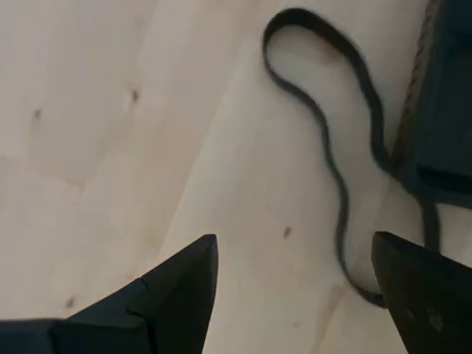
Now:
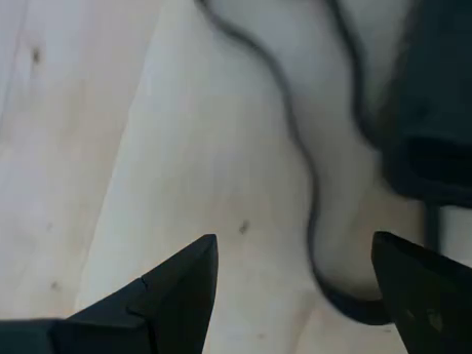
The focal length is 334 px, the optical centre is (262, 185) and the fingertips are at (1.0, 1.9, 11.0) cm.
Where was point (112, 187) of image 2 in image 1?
[184, 197]
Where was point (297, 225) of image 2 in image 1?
[328, 231]
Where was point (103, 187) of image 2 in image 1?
[176, 197]
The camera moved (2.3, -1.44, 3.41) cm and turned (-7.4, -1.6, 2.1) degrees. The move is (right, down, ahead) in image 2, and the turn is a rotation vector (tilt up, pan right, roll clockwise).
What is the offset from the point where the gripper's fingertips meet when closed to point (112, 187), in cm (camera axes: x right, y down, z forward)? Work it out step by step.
In image 1: (184, 197)
Lens distortion: small
With the camera's turn undone = (184, 197) rotated by (7.4, 1.6, -2.1) degrees = (193, 157)
Shift in x = 193 - 112 = 81 px
Pixels from centre = 193 - 262 = -69 px
Depth = (focal length × move right - pixels from centre × move ahead) / shift = (334 × 2.3 - (-69) × 3.41) / 81 = (768.2 - (-235.29)) / 81 = 1003.49 / 81 = 12.4 cm
Right of the camera = (x - centre x) × depth / focal length = (112 - 262) × 12.4 / 334 = -5.6 cm
Down from the camera = (y - centre y) × depth / focal length = (187 - 185) × 12.4 / 334 = 0.1 cm
Offset = (right, down, depth) - fingertips = (-5.6, 0.1, 12.4) - (1.0, 1.9, 11.0) = (-6.6, -1.8, 1.4) cm
Between the fingers? no
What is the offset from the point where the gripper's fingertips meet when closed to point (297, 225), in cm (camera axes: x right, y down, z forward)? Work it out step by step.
In image 1: (328, 231)
Lens distortion: small
With the camera's turn undone = (328, 231) rotated by (7.4, 1.6, -2.1) degrees = (338, 185)
Shift in x = 338 - 297 = 41 px
Pixels from centre = 338 - 262 = 76 px
Depth = (focal length × move right - pixels from centre × move ahead) / shift = (334 × 2.3 - 76 × 3.41) / 41 = (768.2 - 259.16) / 41 = 509.04 / 41 = 12.4 cm
Right of the camera = (x - centre x) × depth / focal length = (297 - 262) × 12.4 / 334 = 1.3 cm
Down from the camera = (y - centre y) × depth / focal length = (225 - 185) × 12.4 / 334 = 1.5 cm
Offset = (right, down, depth) - fingertips = (1.3, 1.5, 12.4) - (1.0, 1.9, 11.0) = (0.3, -0.4, 1.4) cm
Between the fingers? maybe
